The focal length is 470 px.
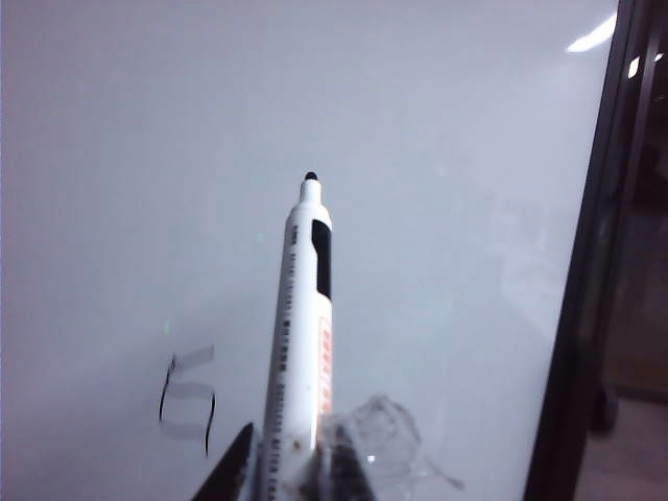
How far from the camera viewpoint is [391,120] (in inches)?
16.27

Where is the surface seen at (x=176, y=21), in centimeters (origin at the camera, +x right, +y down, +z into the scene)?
(-14.9, -20.8, 43.7)

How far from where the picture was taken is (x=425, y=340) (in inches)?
16.69

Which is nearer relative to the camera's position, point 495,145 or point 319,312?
point 319,312

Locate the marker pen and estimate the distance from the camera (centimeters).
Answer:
[301, 334], 11.6 centimeters

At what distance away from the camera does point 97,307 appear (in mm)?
480

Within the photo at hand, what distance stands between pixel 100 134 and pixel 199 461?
0.34 metres

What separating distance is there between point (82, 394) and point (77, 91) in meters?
0.31

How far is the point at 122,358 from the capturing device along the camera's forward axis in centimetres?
48.2

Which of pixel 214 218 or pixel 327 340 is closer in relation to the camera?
pixel 327 340

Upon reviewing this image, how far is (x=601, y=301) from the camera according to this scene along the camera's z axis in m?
0.39

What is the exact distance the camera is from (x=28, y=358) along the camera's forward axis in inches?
19.82

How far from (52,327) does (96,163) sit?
176 mm

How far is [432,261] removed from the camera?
0.41m

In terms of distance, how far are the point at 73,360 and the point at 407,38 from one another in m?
0.45

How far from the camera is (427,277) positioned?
1.366 ft

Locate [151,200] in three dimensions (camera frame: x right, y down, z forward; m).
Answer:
(-0.182, -0.047, 0.462)
